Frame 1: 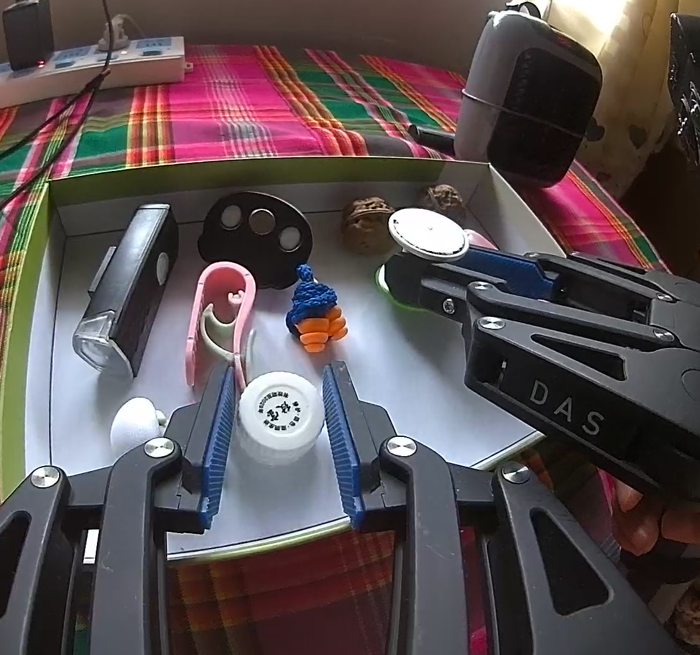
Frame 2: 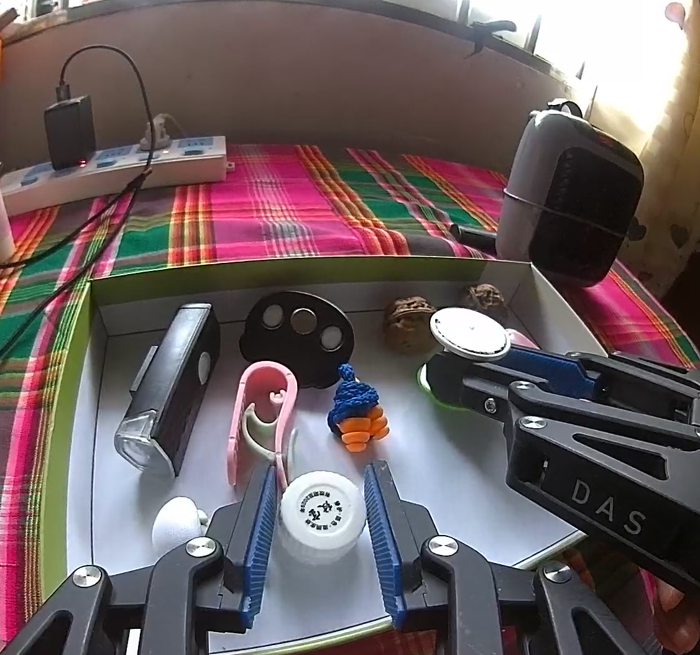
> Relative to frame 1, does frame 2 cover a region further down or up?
up
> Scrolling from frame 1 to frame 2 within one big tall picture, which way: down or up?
up
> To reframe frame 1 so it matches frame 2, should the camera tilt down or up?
up
